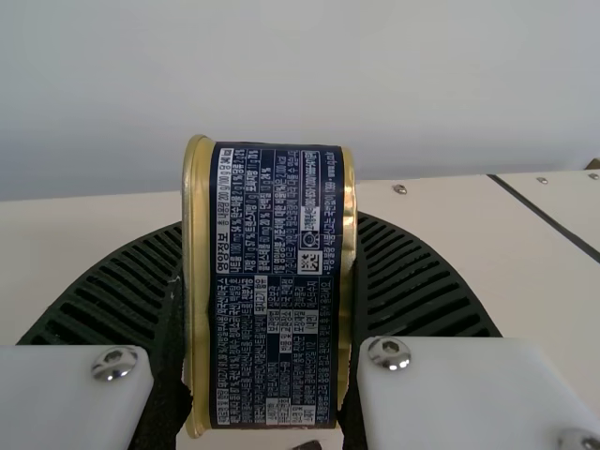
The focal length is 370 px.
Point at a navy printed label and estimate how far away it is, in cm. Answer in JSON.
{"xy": [276, 194], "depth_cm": 9.9}
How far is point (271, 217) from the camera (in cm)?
9.9
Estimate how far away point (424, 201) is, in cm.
36.5
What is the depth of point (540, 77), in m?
0.434
